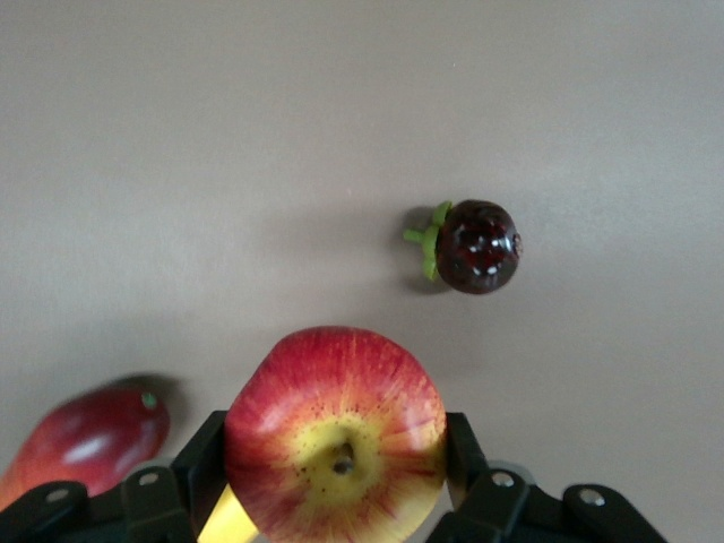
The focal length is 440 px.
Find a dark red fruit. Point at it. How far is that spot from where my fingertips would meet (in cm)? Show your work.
Where the fingertips would meet: at (338, 442), depth ≈ 16.4 cm
Dark red fruit: at (479, 249), depth ≈ 26.8 cm
Forward = object depth - fingertip depth = 26.8 - 16.4 = 10.4 cm
Right of the fingertips ≈ 8.0 cm
Down from the fingertips ≈ -7.9 cm
Straight-line distance = √(forward² + right² + down²) = √(10.4² + 8.0² + (-7.9)²) = 15.3 cm
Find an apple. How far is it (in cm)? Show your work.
Pixel: (335, 424)
Opposite edges: (225, 434), (445, 434)
Size in the image = 445 - 225 = 220 px
Physical size ≈ 6.7 cm
Depth = focal length × physical size / size in the image = 440 × 6.7 / 220 = 13.4 cm
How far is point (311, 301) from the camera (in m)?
0.307
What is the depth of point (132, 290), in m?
0.290
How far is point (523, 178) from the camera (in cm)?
32.2
